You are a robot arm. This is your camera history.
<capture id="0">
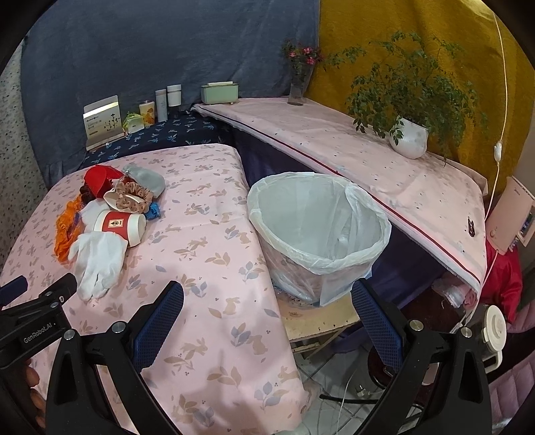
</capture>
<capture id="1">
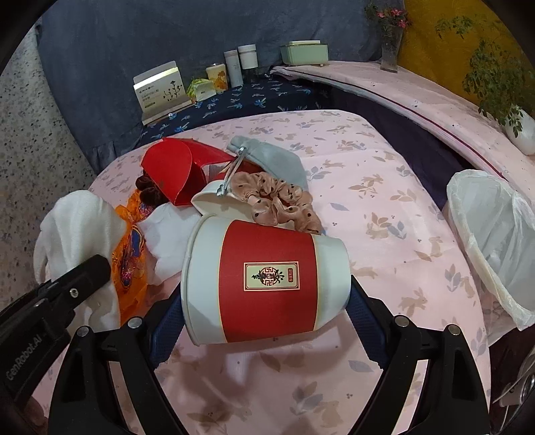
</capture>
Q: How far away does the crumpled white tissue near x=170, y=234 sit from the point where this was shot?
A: 18.4 cm
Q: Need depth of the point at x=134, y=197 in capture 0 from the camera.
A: 30.3 cm
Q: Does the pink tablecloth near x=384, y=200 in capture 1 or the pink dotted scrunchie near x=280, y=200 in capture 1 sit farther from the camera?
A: the pink tablecloth
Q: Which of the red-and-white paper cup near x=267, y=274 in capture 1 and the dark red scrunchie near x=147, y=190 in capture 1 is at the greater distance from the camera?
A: the dark red scrunchie
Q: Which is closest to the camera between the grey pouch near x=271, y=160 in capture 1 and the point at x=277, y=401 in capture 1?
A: the point at x=277, y=401 in capture 1
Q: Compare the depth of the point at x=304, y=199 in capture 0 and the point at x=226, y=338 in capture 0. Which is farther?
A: the point at x=304, y=199 in capture 0
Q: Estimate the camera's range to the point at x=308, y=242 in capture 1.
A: 11.2 cm
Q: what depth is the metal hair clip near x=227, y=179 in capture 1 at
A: 15.5 cm
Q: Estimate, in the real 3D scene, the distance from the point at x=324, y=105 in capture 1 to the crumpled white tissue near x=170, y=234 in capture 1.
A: 76.8 cm
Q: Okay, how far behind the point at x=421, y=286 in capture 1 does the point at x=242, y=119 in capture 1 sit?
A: 26.4 cm
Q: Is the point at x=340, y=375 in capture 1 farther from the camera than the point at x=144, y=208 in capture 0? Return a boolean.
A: false
